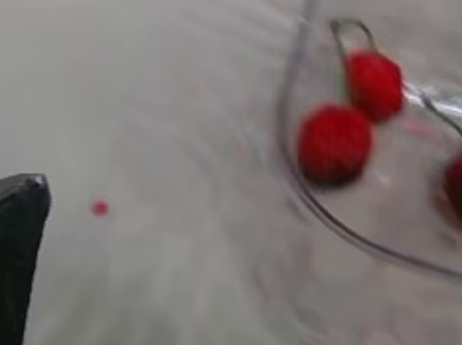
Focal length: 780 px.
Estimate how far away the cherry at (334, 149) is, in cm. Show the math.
Real size ≈ 3.0 cm
Edges: (334, 105), (334, 186)
Apparent size = 186 - 105 = 81 px
Distance from the camera = focal length · real size / apparent size = 780 · 3.0 / 81 = 28.9 cm
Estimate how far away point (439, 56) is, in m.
0.356
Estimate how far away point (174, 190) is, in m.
0.278
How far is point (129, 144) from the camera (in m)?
0.288
